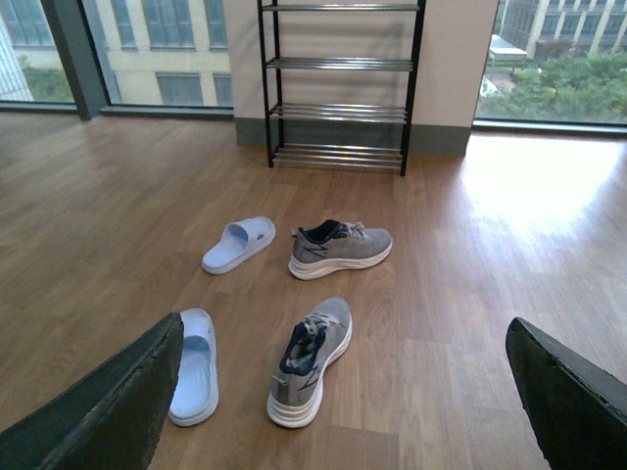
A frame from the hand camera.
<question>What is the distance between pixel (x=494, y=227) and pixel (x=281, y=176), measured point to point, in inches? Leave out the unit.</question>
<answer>28.8</answer>
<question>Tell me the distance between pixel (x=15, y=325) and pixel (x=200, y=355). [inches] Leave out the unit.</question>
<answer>16.9</answer>
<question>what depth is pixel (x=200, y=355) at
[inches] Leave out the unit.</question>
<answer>26.9</answer>
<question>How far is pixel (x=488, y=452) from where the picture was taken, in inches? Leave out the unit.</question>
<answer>22.7</answer>
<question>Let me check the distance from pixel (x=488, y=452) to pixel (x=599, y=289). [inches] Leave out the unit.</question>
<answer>21.4</answer>
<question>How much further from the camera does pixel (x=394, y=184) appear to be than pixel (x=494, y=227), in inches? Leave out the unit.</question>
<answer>9.7</answer>
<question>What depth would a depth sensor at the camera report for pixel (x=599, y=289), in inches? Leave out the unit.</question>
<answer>34.9</answer>
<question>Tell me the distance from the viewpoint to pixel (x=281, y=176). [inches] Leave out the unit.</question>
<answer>56.0</answer>
